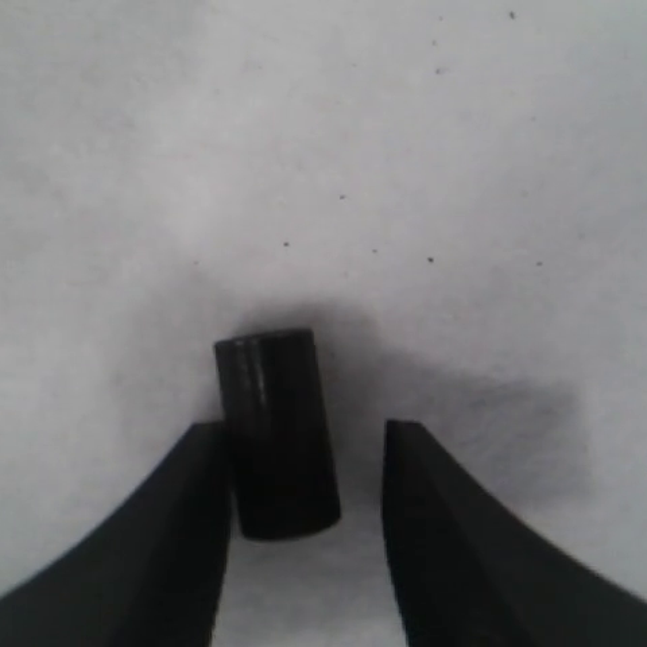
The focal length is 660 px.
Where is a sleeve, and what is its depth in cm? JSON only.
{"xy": [276, 432], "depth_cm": 10.9}
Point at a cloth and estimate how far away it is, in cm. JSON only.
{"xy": [472, 162], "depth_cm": 13.2}
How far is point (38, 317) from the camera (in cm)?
12.2
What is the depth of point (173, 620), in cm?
7.6
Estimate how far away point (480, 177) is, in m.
0.13
